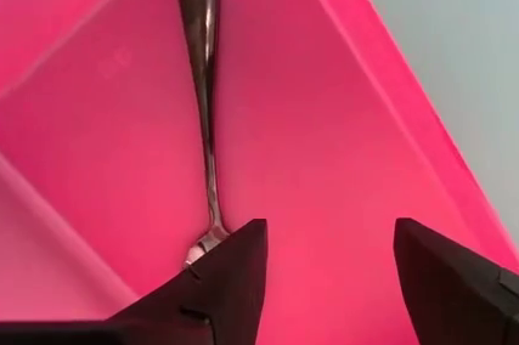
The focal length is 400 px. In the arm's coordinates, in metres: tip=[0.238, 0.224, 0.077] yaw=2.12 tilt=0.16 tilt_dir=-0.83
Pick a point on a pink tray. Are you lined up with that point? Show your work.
Pink tray: pixel (317, 102)
Spot straight below the gripper: (354, 156)
Gap right in the image ≈ -0.016 m
Gap up in the image ≈ 0.023 m
Image right, in the arm's axes = (cos(yaw), sin(yaw)) = (cos(2.12), sin(2.12)) = (-0.522, 0.853)
Image up, in the arm's axes = (-sin(yaw), cos(yaw)) = (-0.853, -0.522)
Move = gap right × image right + gap up × image up = -0.016 × (-0.522, 0.853) + 0.023 × (-0.853, -0.522) = (-0.011, -0.026) m
Goal = tip + move = (0.238, 0.224) + (-0.011, -0.026) = (0.227, 0.198) m
Distance to move = √((-0.011)² + (-0.026)²) = 0.028 m
Lined up (within 0.02 m)? 0.028 ≥ 0.02, so no
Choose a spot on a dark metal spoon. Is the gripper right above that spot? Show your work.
Dark metal spoon: pixel (204, 91)
Spot straight below the gripper: (354, 156)
Gap right in the image ≈ -0.064 m
Gap up in the image ≈ 0.027 m
Image right, in the arm's axes = (cos(yaw), sin(yaw)) = (cos(2.12), sin(2.12)) = (-0.522, 0.853)
Image up, in the arm's axes = (-sin(yaw), cos(yaw)) = (-0.853, -0.522)
Move = gap right × image right + gap up × image up = -0.064 × (-0.522, 0.853) + 0.027 × (-0.853, -0.522) = (0.010, -0.069) m
Goal = tip + move = (0.238, 0.224) + (0.010, -0.069) = (0.248, 0.155) m
Distance to move = √(0.010² + (-0.069)²) = 0.070 m
Lined up (within 0.02 m)? 0.070 ≥ 0.02, so no
